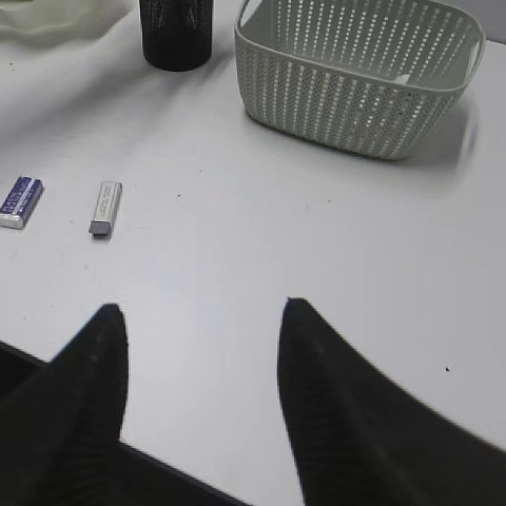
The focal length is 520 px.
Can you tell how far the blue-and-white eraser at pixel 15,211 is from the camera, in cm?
Approx. 41.4 cm
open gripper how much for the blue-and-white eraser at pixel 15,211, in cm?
Approx. 2.3 cm
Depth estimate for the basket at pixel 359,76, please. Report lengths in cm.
Approx. 40.6 cm
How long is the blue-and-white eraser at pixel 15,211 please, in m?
Approx. 0.046 m
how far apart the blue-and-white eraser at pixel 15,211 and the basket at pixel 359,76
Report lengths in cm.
Approx. 29.2 cm
